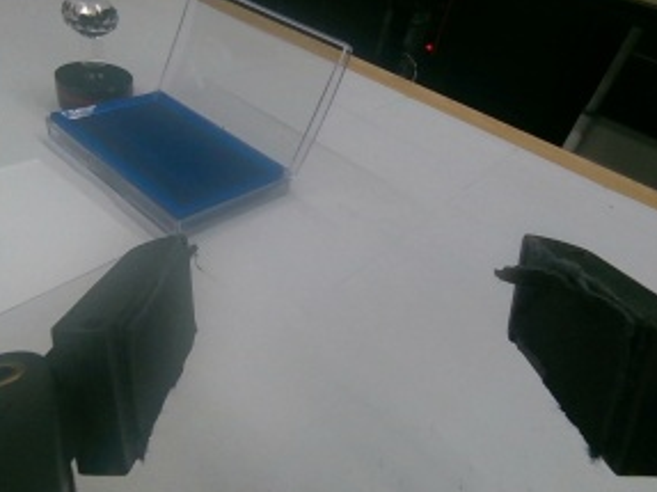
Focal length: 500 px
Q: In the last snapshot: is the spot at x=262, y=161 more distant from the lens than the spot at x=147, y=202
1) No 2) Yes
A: 2) Yes
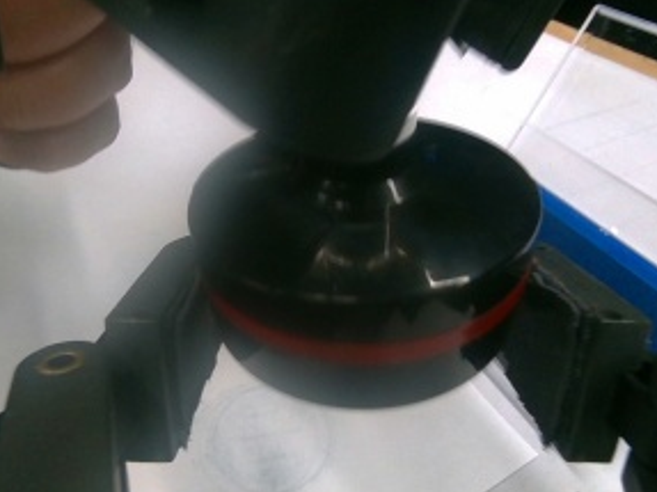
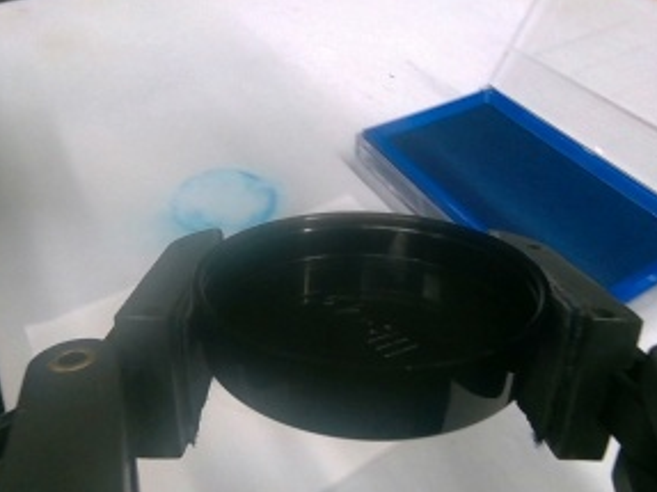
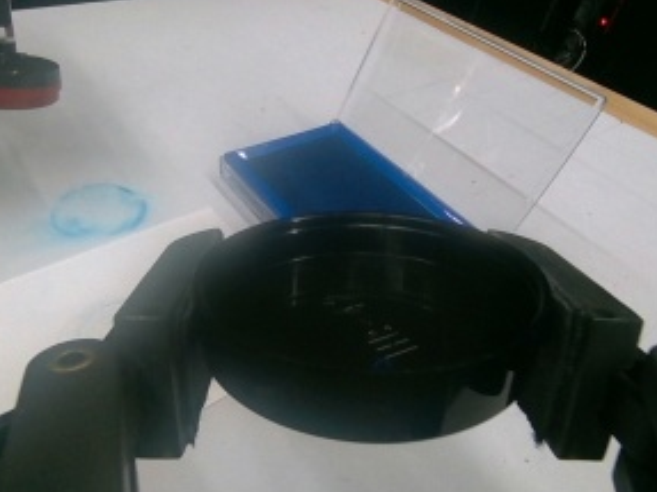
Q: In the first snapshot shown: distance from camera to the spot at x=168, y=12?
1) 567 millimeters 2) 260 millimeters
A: 1) 567 millimeters
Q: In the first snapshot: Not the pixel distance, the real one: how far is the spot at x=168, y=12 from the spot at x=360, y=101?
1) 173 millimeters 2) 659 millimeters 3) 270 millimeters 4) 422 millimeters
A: 3) 270 millimeters
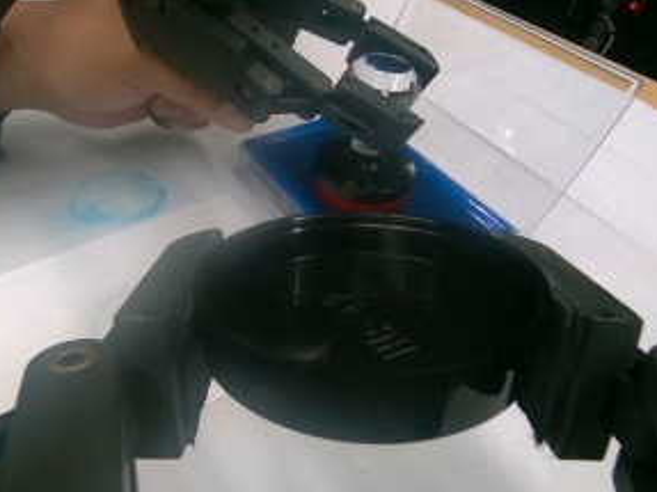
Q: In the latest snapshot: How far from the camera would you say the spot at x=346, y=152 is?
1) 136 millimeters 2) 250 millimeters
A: 2) 250 millimeters
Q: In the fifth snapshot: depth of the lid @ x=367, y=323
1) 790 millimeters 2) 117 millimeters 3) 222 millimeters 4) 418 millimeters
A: 2) 117 millimeters
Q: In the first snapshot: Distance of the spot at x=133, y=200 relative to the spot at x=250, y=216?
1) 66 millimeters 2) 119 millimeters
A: 1) 66 millimeters
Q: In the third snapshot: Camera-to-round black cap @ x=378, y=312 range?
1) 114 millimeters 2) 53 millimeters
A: 1) 114 millimeters
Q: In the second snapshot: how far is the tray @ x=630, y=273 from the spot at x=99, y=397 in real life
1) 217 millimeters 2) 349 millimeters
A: 1) 217 millimeters
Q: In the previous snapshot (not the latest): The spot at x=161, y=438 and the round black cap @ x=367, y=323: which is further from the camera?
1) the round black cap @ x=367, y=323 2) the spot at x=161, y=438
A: 1) the round black cap @ x=367, y=323
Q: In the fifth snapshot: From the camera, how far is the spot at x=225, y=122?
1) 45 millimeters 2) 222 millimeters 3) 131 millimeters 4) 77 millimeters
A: 2) 222 millimeters
